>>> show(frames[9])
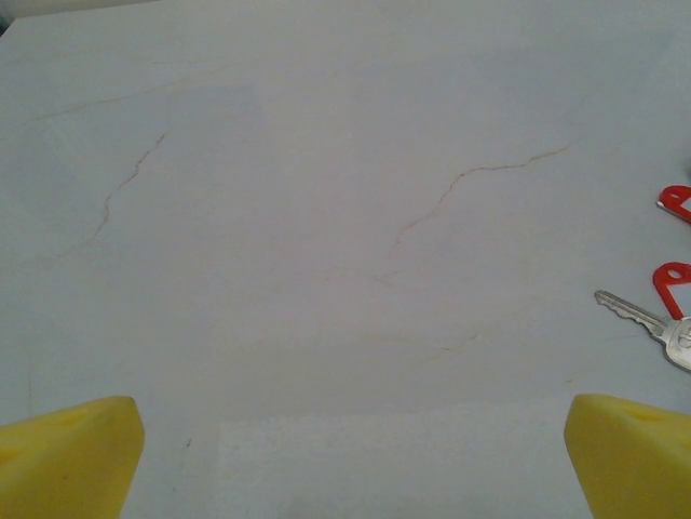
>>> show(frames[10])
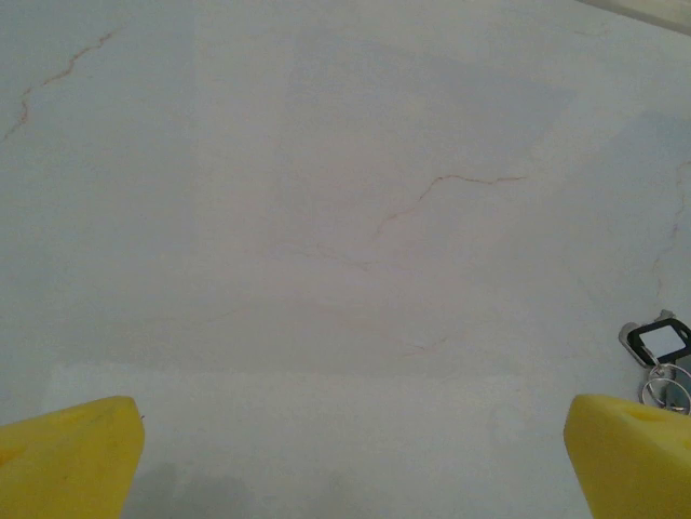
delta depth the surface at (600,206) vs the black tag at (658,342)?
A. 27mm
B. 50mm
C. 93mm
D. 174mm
B
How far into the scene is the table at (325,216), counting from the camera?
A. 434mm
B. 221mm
B
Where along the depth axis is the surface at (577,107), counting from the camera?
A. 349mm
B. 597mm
A
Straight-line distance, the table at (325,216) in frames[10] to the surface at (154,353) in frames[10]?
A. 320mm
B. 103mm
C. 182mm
B
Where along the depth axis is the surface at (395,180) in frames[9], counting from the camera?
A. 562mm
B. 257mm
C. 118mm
B
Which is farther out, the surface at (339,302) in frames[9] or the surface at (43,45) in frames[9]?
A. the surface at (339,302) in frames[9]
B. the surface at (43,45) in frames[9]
B
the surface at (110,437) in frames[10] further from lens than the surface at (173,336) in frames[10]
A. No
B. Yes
A
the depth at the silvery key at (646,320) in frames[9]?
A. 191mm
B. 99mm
A
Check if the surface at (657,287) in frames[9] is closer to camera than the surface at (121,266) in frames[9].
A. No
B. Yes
B
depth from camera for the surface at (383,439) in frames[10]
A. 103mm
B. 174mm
B
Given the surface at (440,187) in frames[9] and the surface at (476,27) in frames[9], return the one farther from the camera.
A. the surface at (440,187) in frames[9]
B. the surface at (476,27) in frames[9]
B
